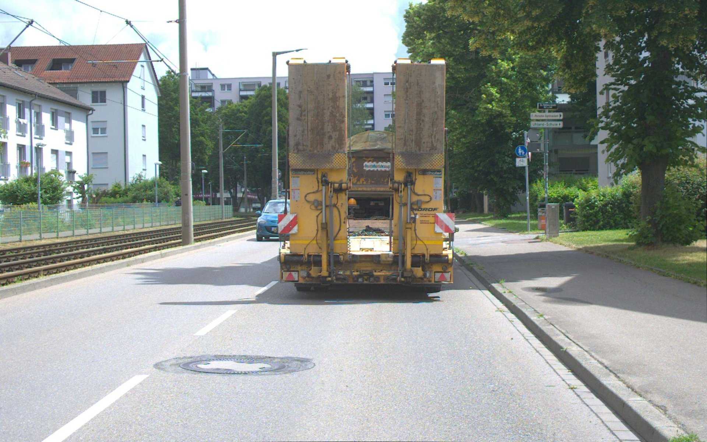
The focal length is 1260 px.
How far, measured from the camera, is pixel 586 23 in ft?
97.2

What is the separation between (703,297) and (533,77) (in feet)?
171

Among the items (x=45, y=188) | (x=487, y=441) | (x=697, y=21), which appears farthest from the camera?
(x=45, y=188)

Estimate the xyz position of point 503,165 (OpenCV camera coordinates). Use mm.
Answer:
(8536, -2854, 70581)

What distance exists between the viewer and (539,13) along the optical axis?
24814 millimetres

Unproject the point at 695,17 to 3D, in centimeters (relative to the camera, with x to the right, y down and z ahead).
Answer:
(657, -378, 2411)

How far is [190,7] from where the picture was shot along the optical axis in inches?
1558

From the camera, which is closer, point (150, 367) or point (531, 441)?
point (531, 441)

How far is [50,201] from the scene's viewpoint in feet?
187

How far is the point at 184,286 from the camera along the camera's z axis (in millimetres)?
21000

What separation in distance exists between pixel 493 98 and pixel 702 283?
51577 mm

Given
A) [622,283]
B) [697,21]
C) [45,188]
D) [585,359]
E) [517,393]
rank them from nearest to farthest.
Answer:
[517,393] < [585,359] < [622,283] < [697,21] < [45,188]

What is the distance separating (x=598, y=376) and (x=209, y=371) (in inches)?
129

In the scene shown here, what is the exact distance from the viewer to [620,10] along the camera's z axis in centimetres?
2409

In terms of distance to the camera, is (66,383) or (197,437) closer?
(197,437)

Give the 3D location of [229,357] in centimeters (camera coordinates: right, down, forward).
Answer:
(-115, 132, 1191)

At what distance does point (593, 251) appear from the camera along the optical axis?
2982 centimetres

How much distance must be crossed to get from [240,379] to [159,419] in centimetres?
191

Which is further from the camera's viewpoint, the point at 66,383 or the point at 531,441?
the point at 66,383

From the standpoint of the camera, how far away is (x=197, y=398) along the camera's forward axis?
9.48 meters

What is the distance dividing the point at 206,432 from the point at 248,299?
10.5m

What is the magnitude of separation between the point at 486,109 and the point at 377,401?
62.0 m

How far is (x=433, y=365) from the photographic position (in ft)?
37.8
